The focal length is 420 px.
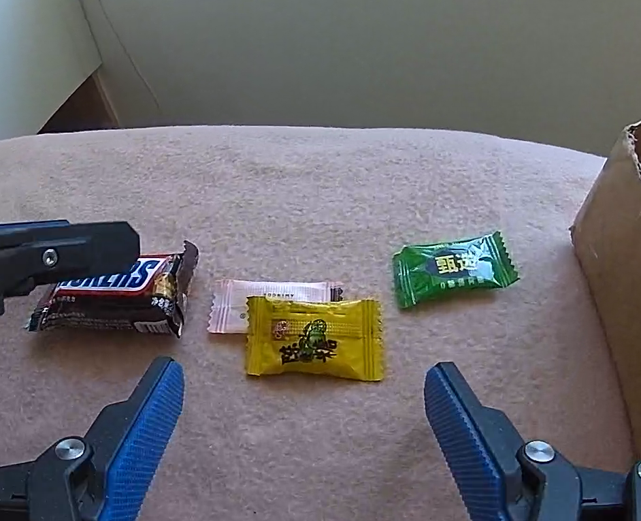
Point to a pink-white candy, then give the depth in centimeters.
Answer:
[270, 297], 14.7 centimeters

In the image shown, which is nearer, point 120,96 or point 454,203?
point 454,203

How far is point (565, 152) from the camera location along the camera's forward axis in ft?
0.644

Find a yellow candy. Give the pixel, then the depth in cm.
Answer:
[312, 339], 13.6 cm

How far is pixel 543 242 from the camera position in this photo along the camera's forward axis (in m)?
0.161

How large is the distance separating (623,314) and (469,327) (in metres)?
0.058

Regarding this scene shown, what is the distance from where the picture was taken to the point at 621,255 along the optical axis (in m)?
0.114

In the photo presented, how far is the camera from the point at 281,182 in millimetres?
194

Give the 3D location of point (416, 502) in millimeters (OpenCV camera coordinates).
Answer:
(30, 73, 110)

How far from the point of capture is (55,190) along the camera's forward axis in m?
0.207

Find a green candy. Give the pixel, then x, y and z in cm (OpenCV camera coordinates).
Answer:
(454, 267), at (5.0, 0.3, 15.1)

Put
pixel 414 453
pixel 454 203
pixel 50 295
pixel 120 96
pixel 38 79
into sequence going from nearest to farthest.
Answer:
pixel 414 453 < pixel 50 295 < pixel 454 203 < pixel 38 79 < pixel 120 96

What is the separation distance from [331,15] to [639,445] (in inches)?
22.64

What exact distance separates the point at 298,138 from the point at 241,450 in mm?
156

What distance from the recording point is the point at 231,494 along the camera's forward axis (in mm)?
115

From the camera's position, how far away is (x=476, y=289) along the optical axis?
151mm

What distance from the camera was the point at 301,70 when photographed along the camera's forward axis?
0.584 meters

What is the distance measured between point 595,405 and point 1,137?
65.6 cm

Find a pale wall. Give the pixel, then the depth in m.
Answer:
[366,31], 0.520 m

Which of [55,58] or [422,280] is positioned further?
[55,58]

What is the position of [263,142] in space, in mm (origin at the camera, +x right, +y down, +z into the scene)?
(-30, -62, 214)
